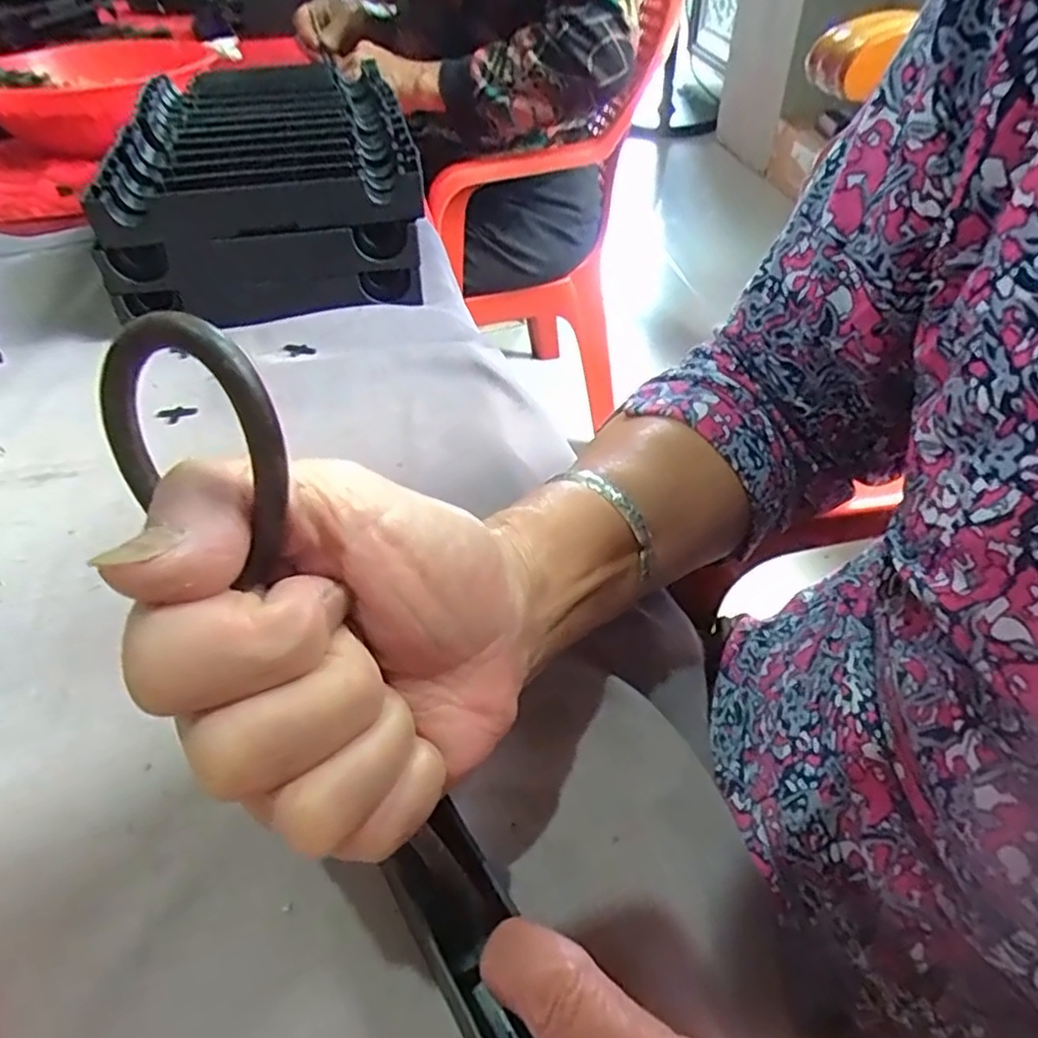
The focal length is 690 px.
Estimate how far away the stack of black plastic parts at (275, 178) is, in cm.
52.4
